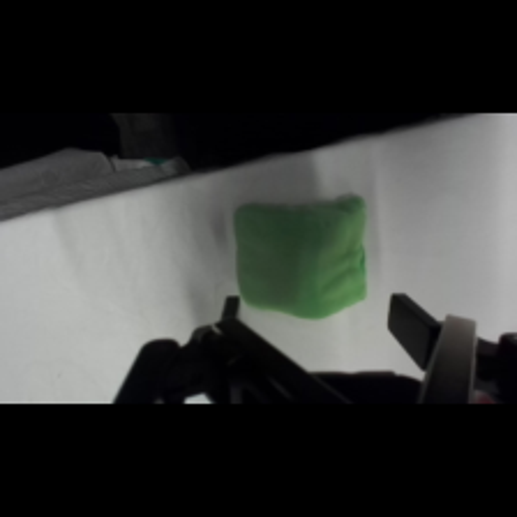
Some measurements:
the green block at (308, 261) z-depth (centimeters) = 19
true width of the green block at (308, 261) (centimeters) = 9
